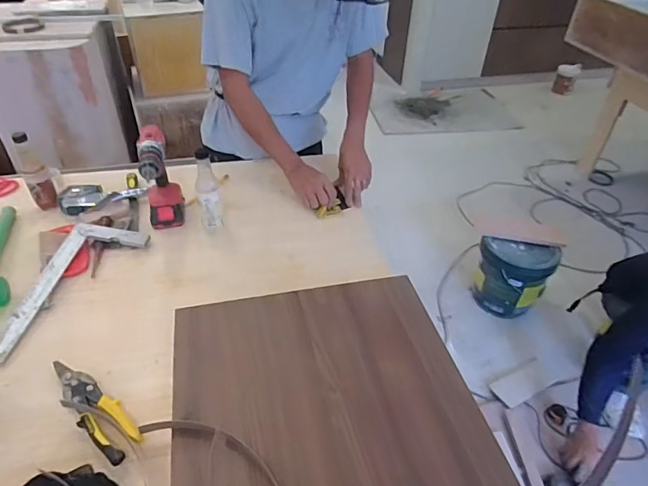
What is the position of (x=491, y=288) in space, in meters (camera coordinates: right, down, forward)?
(0.674, 0.184, 1.821)

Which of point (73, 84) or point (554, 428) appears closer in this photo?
point (554, 428)

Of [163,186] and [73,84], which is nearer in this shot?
[163,186]

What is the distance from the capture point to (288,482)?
23.78 inches

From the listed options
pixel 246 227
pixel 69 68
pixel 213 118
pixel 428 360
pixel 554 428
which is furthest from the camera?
pixel 69 68

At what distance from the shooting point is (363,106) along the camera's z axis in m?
1.176

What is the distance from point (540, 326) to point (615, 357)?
0.317 m

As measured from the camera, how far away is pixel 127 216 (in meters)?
1.050

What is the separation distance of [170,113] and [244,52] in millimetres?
1338

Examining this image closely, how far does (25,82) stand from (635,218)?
286.5cm

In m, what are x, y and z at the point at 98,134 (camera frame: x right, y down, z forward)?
(-1.036, -0.495, 2.039)

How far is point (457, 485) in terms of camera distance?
1.990 ft

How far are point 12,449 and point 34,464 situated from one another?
0.048 m

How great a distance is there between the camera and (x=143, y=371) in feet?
2.465

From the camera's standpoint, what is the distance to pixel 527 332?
170.4cm

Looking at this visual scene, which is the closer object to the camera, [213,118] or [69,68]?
[213,118]

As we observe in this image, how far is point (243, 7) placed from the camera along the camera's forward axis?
1007 mm

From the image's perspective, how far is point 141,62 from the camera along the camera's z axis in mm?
2232

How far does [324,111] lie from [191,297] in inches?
30.30

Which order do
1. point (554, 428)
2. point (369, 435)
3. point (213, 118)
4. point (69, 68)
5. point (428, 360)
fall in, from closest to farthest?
1. point (369, 435)
2. point (428, 360)
3. point (213, 118)
4. point (554, 428)
5. point (69, 68)

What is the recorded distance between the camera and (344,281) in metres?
0.900

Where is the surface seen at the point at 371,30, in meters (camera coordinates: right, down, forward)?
(0.128, -0.572, 1.214)

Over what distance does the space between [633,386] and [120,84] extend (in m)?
2.549
